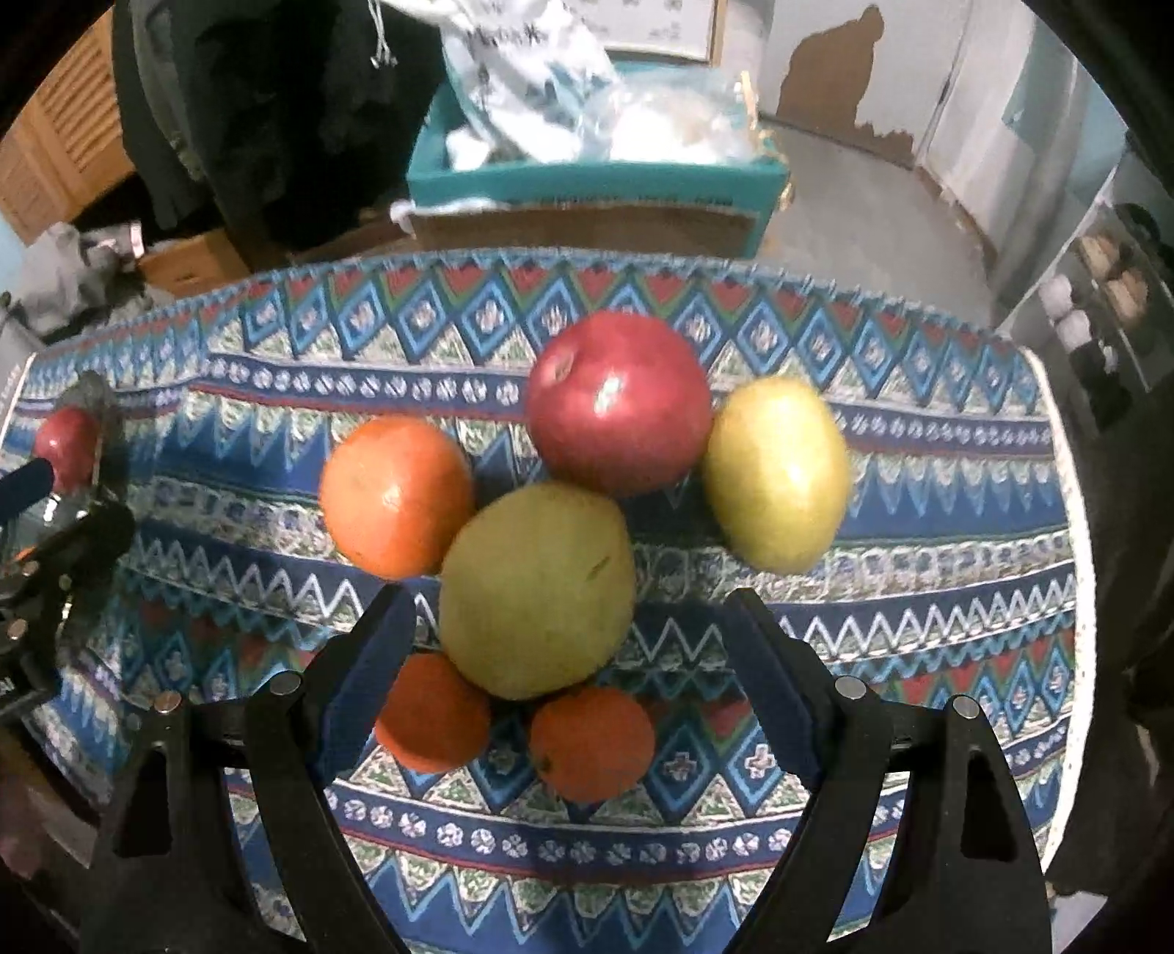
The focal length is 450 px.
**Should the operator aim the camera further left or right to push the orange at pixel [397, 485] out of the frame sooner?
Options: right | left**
right

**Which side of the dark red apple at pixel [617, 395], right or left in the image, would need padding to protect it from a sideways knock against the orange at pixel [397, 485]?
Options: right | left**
left

